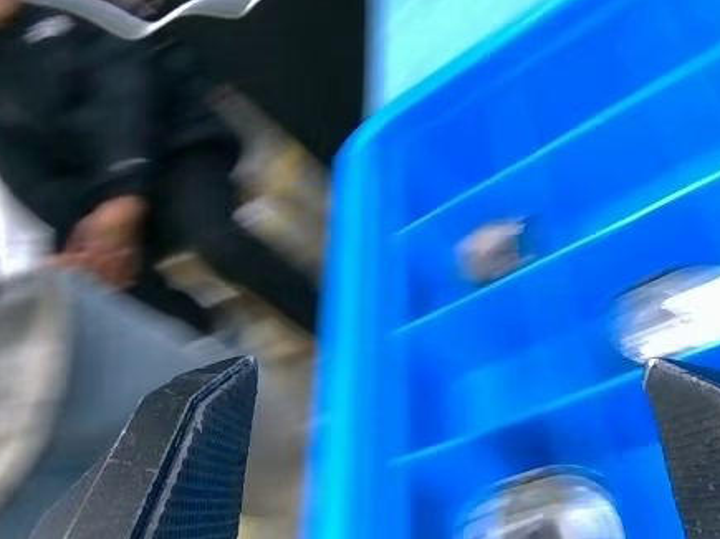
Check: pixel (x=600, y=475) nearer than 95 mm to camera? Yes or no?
No.

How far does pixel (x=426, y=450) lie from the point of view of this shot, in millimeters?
191

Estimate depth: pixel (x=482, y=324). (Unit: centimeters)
21.9

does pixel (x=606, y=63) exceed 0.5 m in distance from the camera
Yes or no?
No.

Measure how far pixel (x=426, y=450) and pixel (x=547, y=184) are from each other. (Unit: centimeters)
10.8

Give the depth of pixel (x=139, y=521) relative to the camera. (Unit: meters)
0.063

